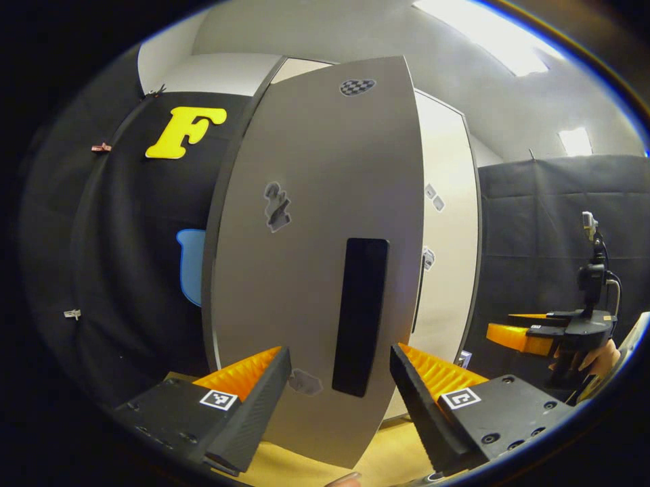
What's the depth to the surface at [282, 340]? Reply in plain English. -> The distance between the lens and the surface at [282, 340] is 20.6 cm.
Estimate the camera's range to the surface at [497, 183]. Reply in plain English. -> The estimated depth of the surface at [497, 183] from the camera is 99.9 cm.
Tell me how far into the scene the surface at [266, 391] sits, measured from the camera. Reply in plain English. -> The surface at [266, 391] lies at roughly 8.8 cm from the camera.
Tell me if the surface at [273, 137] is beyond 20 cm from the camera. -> Yep
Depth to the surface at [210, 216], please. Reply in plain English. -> The depth at the surface at [210, 216] is 28.2 cm.
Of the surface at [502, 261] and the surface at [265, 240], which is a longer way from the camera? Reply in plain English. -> Depth comparison of the surface at [502, 261] and the surface at [265, 240]: the farther is the surface at [502, 261].
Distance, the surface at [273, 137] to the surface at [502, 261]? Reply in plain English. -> The 3D distance between the surface at [273, 137] and the surface at [502, 261] comes to 128.0 cm.
